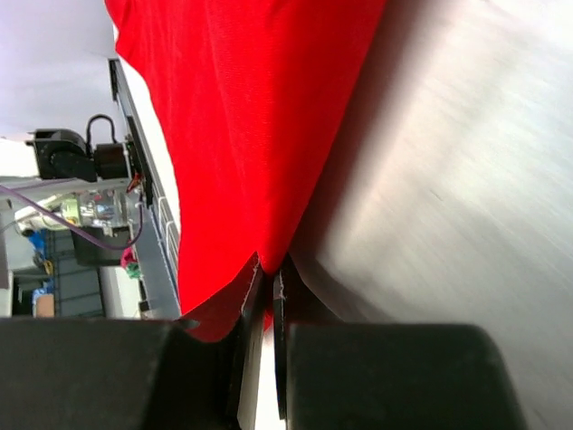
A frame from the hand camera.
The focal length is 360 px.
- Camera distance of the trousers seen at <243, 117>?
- 113 mm
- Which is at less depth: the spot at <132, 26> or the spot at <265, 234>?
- The spot at <265, 234>
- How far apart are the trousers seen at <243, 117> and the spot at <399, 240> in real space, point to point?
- 61 mm
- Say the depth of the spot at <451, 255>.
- 83 mm
